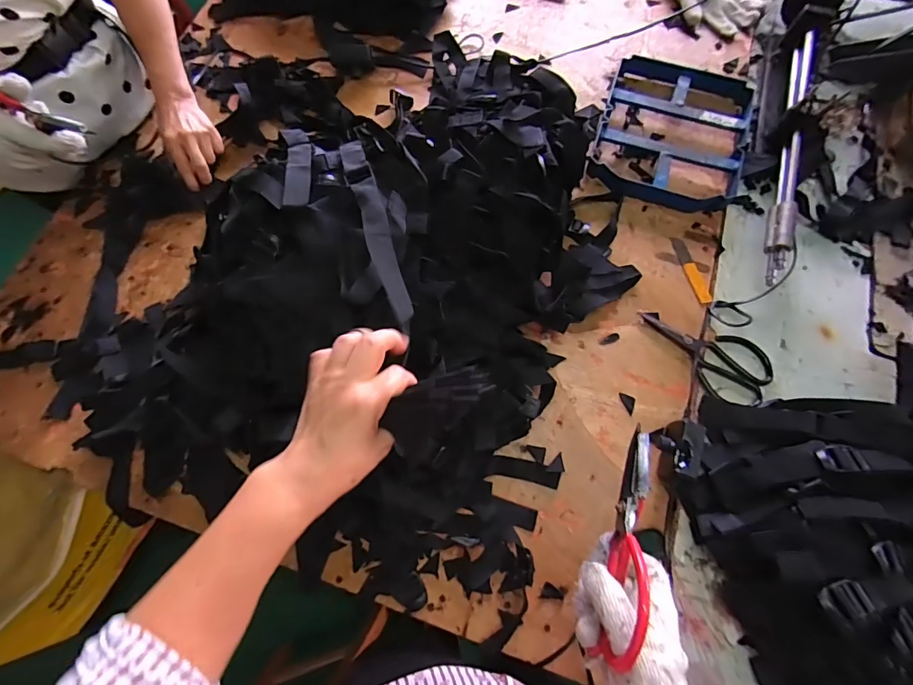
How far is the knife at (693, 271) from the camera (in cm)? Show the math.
Edges: (676, 238), (710, 304)
Physical span across the view: about 10.7 cm
Span in the image = sqrt((710 - 676)^2 + (304 - 238)^2) = 74 px
Focal length: about 440 px
Distance = focal length * physical span / span in the image = 440 * 10.7 / 74 = 63.6 cm
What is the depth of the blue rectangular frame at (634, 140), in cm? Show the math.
Edges: (598, 123), (744, 157)
Physical span across the view: about 23.7 cm
Span in the image = sqrt((744 - 598)^2 + (157 - 123)^2) = 150 px
Distance = focal length * physical span / span in the image = 440 * 23.7 / 150 = 69.5 cm
